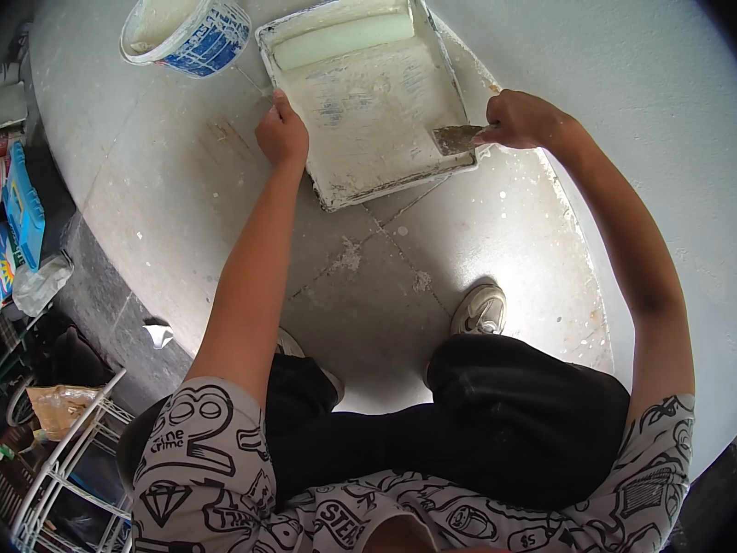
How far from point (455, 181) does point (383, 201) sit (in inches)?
5.47

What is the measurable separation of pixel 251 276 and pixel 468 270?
41.6cm

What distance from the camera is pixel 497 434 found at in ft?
0.628

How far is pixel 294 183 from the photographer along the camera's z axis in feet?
1.225

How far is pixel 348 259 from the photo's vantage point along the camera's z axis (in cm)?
53.5

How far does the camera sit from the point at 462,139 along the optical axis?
39.0 centimetres

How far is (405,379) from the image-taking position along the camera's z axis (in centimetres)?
65.6

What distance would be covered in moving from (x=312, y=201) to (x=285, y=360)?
12.13 inches

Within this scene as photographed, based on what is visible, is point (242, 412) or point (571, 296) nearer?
point (242, 412)

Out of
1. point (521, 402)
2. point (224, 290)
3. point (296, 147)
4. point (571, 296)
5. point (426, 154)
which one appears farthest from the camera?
point (571, 296)

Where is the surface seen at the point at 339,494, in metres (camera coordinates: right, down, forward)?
(-0.023, 0.191, 0.194)

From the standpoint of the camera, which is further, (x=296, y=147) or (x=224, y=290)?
(x=296, y=147)

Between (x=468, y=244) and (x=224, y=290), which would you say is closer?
(x=224, y=290)

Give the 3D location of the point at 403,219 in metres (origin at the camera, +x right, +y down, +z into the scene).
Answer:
(0.064, -0.104, 0.507)

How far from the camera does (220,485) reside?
13.5cm

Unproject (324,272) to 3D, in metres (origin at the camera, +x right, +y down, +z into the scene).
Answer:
(-0.086, -0.008, 0.545)

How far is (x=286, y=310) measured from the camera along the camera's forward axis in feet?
1.909

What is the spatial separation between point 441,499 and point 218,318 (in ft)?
0.909

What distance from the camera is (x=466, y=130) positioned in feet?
1.219

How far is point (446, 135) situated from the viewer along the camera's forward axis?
0.402m

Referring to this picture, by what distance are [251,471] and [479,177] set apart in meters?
0.543

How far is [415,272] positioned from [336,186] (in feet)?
0.726

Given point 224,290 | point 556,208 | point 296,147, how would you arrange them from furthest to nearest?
point 556,208
point 296,147
point 224,290
